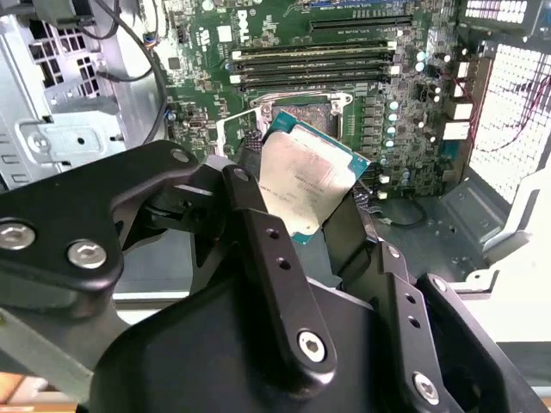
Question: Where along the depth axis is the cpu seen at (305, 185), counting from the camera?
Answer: About 0.147 m from the camera.

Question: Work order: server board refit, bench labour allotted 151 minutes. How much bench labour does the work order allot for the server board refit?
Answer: The work order allots 151 minutes of bench labour.

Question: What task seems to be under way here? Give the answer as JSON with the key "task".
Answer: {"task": "installing or removing a CPU in a computer"}

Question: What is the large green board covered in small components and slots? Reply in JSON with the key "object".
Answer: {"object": "motherboard"}

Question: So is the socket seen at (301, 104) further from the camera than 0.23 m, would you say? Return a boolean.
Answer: true

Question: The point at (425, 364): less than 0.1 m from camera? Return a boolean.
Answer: true

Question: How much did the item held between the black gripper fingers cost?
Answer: Can't tell from the photo.

